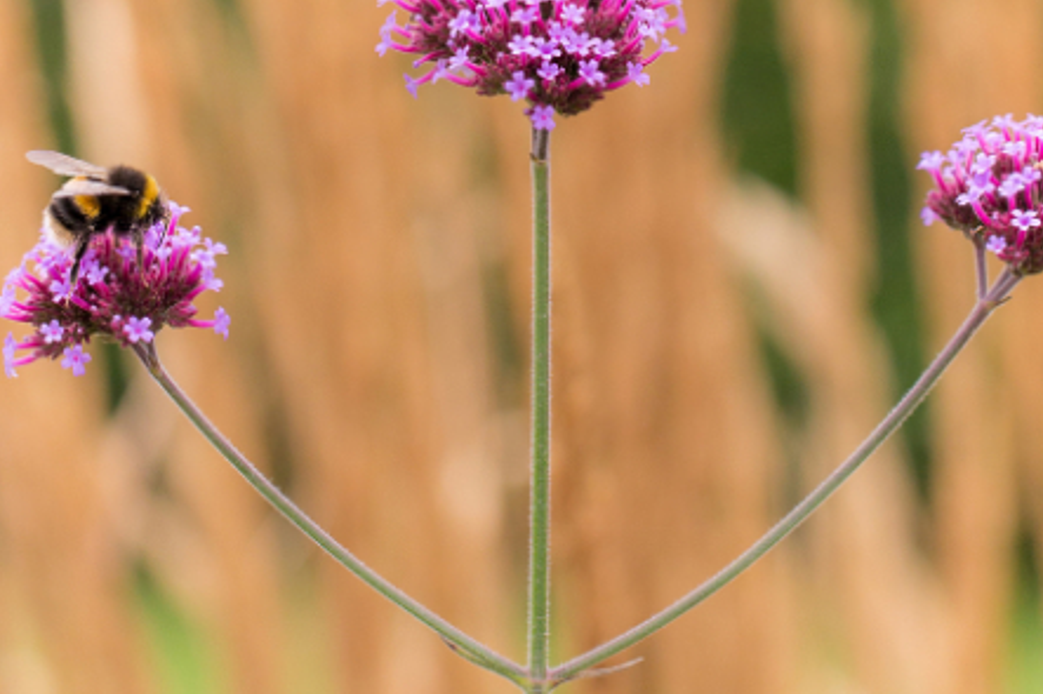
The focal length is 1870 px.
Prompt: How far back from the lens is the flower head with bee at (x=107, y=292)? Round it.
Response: 9 inches

